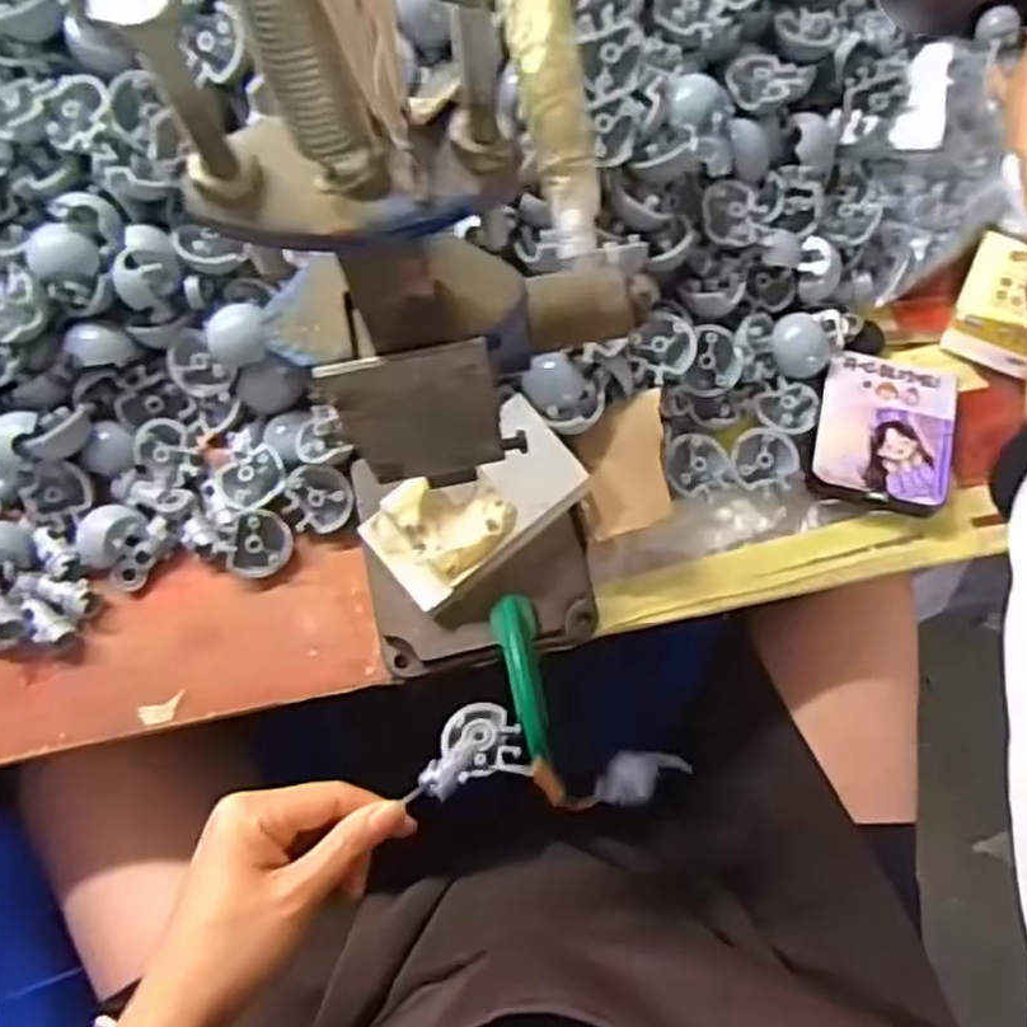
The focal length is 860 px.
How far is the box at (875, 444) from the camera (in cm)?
49.0
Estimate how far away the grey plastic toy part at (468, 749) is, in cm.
43.0
